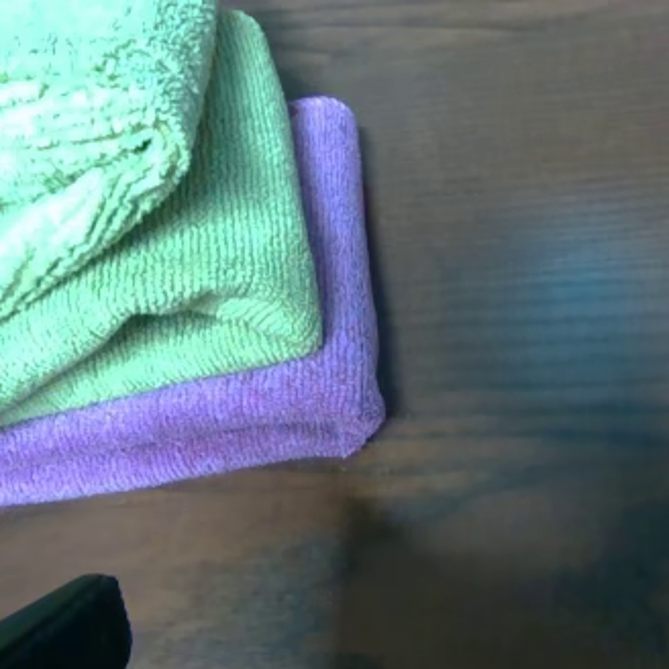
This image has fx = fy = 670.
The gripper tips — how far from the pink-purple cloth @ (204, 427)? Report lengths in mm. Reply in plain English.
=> Straight-line range from the fingertips to the pink-purple cloth @ (204, 427): 96 mm.
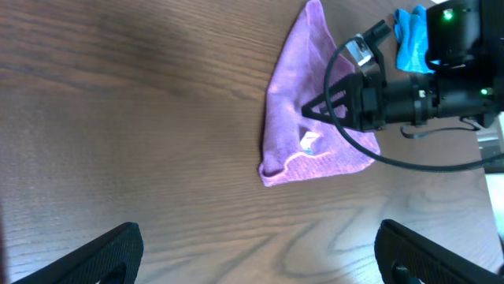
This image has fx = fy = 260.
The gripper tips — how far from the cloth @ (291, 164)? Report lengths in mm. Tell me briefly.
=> Straight-line range from the fingertips to the cloth @ (291, 164): 253 mm.
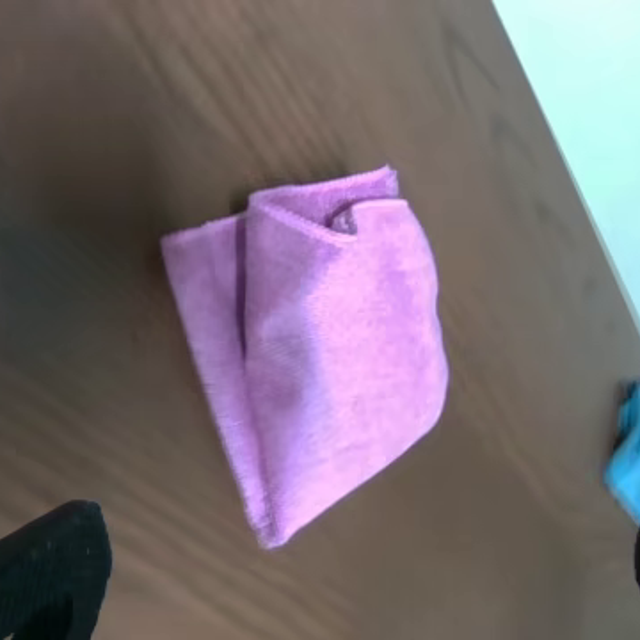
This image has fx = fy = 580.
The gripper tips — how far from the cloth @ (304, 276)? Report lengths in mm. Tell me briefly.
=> Straight-line range from the fingertips to the cloth @ (304, 276): 154 mm.
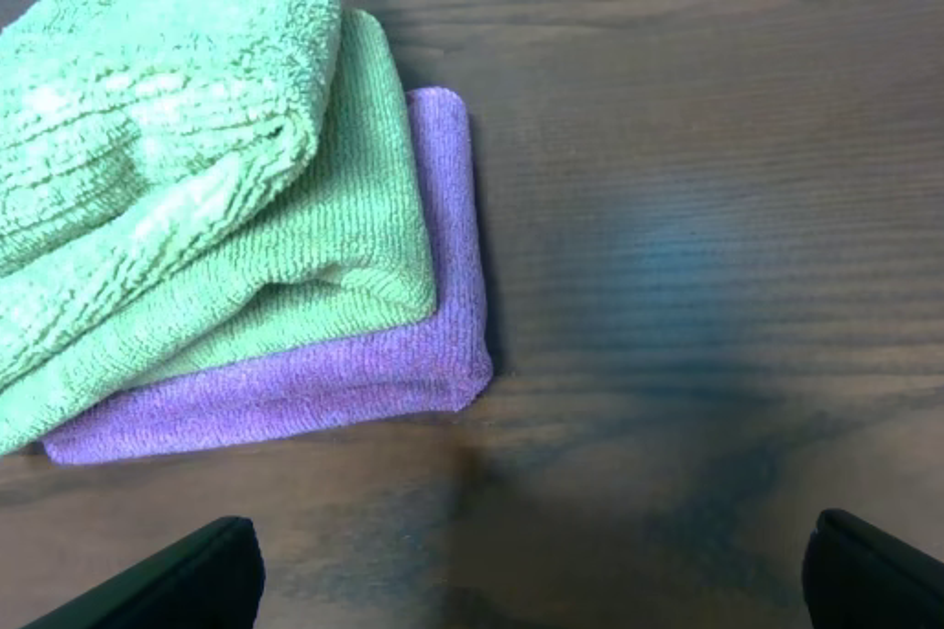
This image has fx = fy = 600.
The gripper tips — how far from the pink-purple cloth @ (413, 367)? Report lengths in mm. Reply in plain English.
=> Straight-line range from the fingertips to the pink-purple cloth @ (413, 367): 84 mm.
